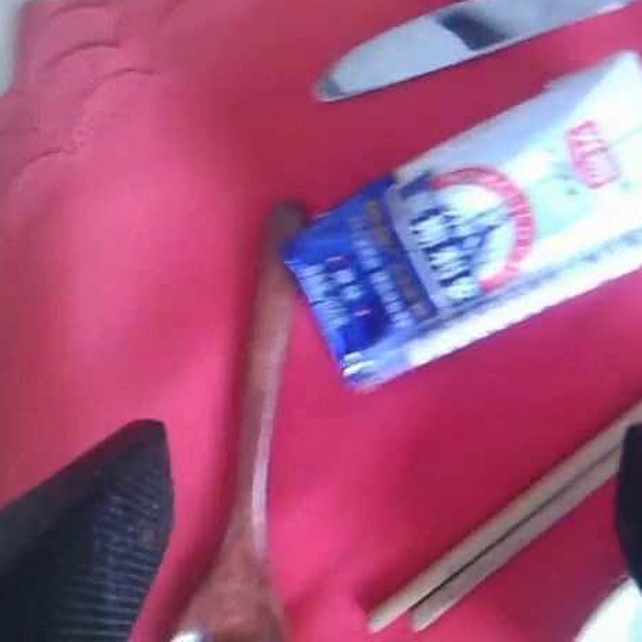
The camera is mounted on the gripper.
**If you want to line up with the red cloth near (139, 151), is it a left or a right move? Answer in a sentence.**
With the gripper as reference, the red cloth near (139, 151) sits to the left.

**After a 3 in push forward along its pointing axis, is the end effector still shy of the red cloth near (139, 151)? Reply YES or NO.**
YES

